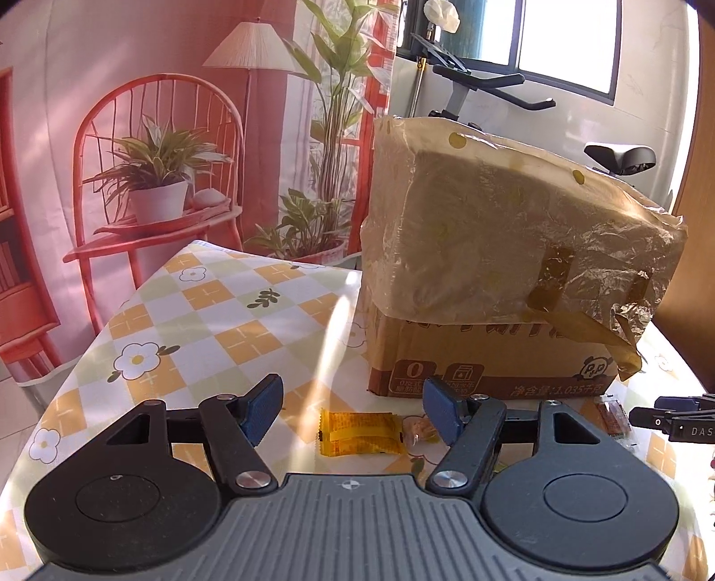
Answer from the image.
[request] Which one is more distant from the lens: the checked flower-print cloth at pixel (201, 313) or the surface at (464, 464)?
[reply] the checked flower-print cloth at pixel (201, 313)
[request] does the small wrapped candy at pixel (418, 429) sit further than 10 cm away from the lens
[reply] yes
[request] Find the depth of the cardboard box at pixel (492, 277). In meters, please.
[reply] 0.217 m
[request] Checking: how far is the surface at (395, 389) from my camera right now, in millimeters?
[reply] 284 mm
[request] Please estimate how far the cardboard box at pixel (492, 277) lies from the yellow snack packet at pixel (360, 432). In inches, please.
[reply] 6.0 in
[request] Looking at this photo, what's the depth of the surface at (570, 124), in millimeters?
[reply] 906 mm
